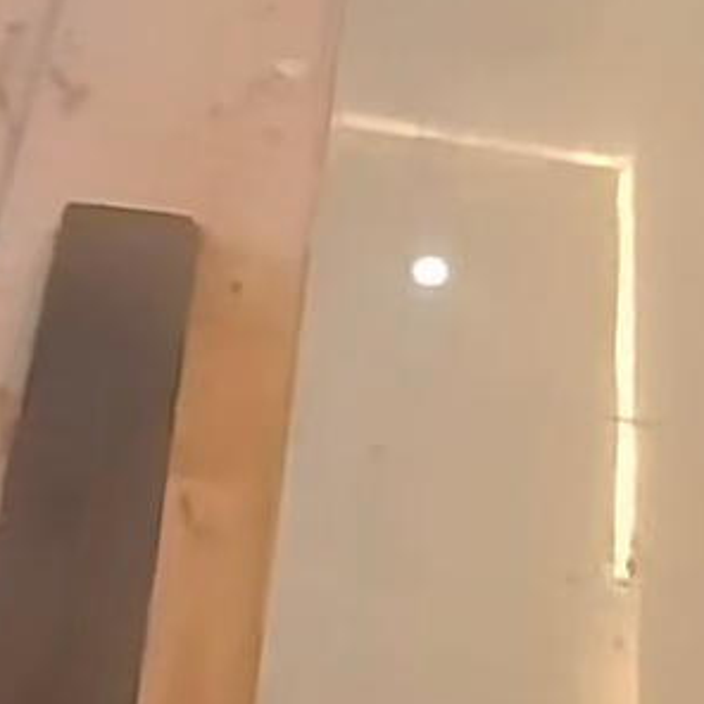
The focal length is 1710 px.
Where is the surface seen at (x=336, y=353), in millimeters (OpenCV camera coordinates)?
(-17, 1, 1851)

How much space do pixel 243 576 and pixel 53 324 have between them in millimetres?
134

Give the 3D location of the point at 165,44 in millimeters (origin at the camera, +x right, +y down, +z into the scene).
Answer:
(-95, -157, 864)

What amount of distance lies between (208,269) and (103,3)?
0.628 ft

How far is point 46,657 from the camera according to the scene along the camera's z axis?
0.62 m

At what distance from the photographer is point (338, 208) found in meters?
1.85

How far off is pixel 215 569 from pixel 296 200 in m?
0.21

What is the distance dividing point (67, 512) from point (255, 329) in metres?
0.14

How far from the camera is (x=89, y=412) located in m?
0.69

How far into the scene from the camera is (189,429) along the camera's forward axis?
0.71 meters

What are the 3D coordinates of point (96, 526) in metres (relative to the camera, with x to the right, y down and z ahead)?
(-0.097, 0.066, 0.652)

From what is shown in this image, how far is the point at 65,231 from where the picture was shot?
30.06 inches

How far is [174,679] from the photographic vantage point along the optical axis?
643 mm

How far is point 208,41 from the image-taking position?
86.7cm

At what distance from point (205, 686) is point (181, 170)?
26.5 cm

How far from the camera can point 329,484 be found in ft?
6.05

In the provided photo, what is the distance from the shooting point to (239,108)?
84.0 centimetres

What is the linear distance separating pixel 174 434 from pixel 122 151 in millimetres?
175
